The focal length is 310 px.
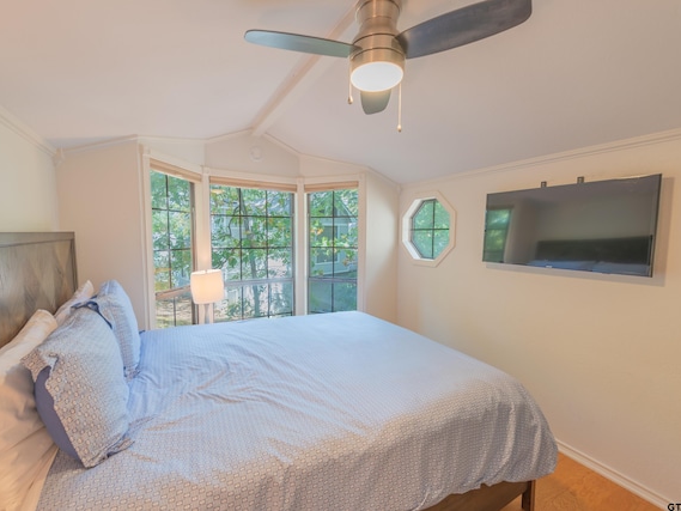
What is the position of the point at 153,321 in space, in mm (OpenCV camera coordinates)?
(-1565, 549, 2462)

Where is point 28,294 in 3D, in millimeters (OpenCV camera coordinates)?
(-1517, 192, 1396)

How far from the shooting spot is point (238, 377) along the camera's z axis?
4.97 ft

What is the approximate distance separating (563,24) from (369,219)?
2153 millimetres

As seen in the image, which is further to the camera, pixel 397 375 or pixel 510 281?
pixel 510 281

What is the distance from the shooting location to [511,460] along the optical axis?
1364 mm

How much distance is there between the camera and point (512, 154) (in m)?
2.30

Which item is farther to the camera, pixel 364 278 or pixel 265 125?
pixel 364 278

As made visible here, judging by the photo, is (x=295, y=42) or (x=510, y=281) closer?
(x=295, y=42)

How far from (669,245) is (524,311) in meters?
0.88

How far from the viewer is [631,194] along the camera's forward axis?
5.76ft

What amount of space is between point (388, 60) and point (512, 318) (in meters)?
2.09

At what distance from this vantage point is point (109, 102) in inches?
65.7

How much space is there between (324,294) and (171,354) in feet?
6.97

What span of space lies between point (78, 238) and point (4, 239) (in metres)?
1.06

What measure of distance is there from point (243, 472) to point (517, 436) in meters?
1.19

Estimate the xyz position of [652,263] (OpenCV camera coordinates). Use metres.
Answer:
(1.64, 0.05, 1.72)

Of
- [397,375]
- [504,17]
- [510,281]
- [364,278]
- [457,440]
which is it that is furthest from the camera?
[364,278]

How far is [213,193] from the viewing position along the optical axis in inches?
122

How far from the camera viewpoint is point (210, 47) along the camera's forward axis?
4.80 feet

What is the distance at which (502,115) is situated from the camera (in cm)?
195

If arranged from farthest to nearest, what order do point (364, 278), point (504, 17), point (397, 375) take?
point (364, 278) > point (397, 375) > point (504, 17)

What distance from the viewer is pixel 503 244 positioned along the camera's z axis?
2.40 m
